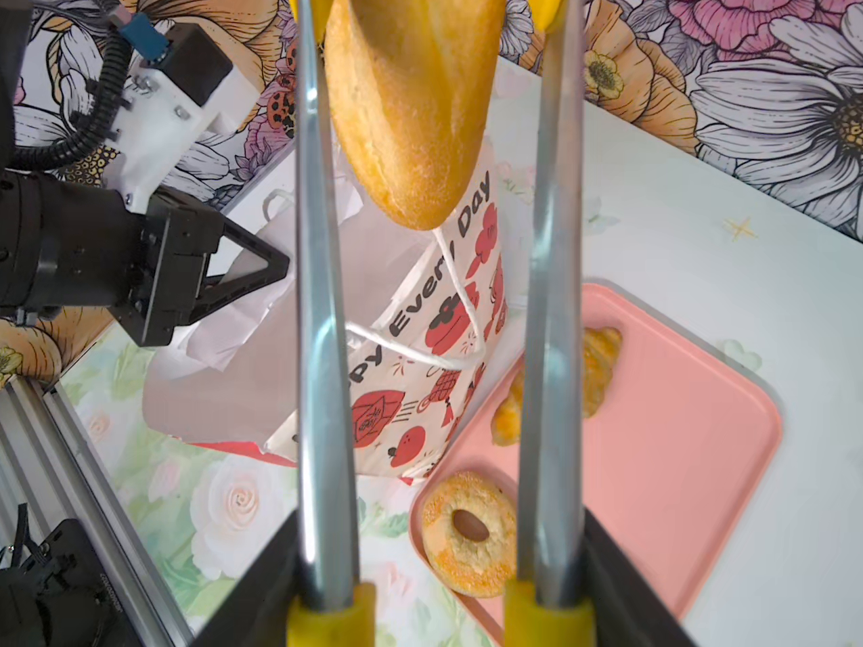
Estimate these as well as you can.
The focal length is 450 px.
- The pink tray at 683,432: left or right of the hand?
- right
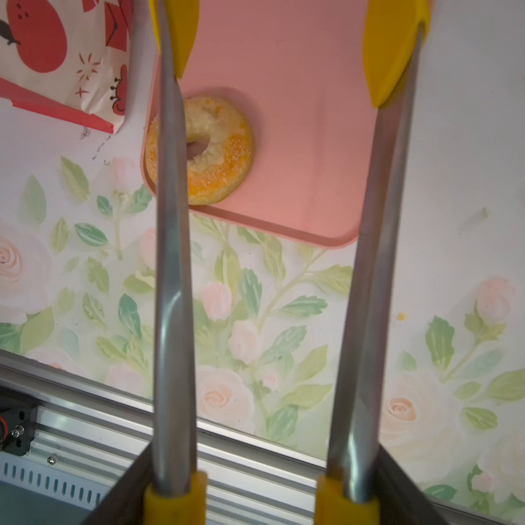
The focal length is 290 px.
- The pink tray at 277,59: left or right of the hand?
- right
